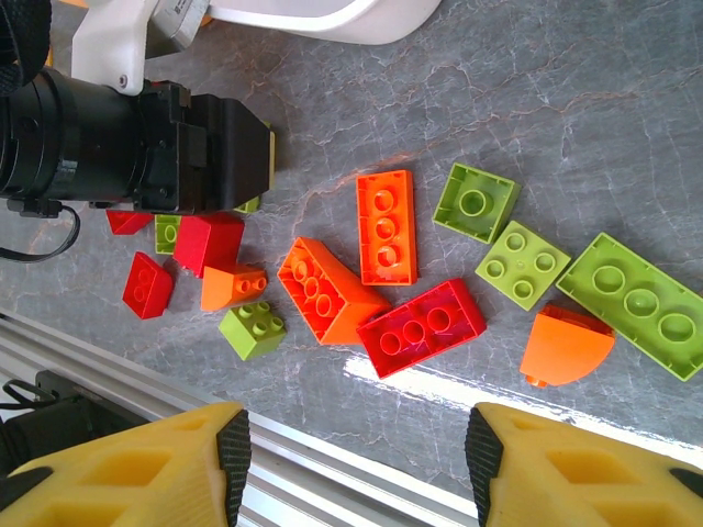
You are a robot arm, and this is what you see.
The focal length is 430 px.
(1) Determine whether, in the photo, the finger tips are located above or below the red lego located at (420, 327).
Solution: In the photo, the finger tips are below the red lego located at (420, 327).
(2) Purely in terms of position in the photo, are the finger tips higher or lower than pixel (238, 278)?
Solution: The finger tips are lower in the photo.
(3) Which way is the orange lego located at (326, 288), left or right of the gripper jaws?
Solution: It's left for the orange lego located at (326, 288).
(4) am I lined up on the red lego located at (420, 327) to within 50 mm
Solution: No.
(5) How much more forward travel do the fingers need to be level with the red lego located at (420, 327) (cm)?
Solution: 13 cm from the fingertips.
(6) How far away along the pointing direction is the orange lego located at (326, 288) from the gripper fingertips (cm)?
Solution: Roughly 15 cm ahead of the tips.
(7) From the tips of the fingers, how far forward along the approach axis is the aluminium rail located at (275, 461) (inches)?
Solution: Approximately 6 in.
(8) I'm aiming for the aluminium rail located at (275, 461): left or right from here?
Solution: Left, judging by the image.
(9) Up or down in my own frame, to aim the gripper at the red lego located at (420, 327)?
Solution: For pointing at the red lego located at (420, 327), the required vertical shift in the gripper's frame is down.
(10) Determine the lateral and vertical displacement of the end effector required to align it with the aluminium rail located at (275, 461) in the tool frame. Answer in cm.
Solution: The gripper should go 6 cm left and 20 cm down.
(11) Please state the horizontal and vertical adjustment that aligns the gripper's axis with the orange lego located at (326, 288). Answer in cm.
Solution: The alignment correction needed for the orange lego located at (326, 288) in the tool frame is 2 cm left and 5 cm down.
